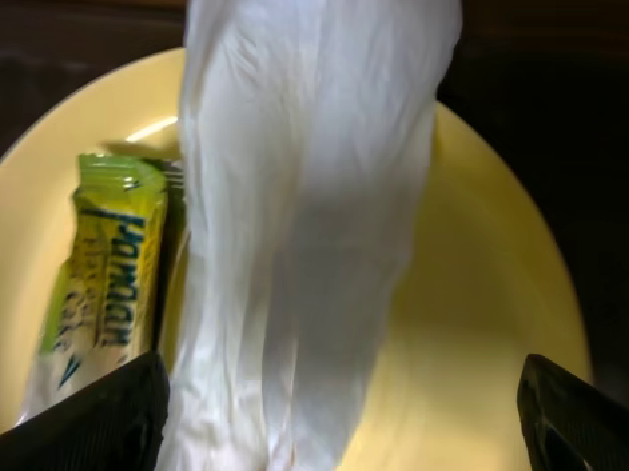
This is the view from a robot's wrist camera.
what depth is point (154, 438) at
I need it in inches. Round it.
Approx. 4 in
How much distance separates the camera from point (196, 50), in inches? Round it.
Approx. 4 in
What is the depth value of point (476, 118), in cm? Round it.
Approx. 13 cm
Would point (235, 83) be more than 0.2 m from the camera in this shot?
No
